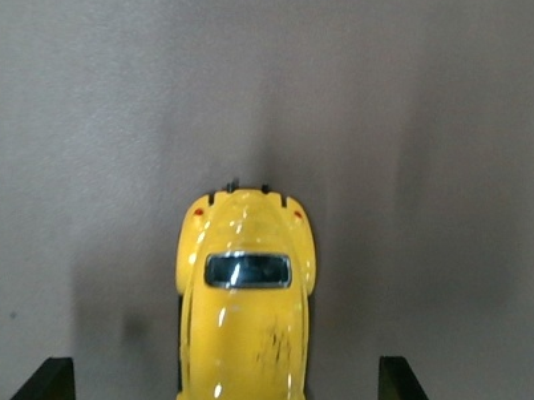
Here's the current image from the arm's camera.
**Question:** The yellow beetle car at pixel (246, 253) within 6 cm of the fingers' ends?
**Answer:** Yes

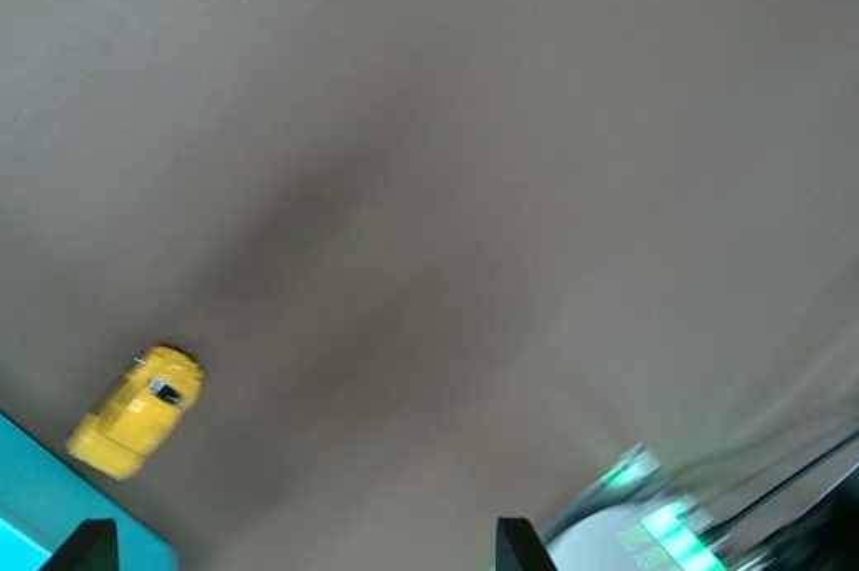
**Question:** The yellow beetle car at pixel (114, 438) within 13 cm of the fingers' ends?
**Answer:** No

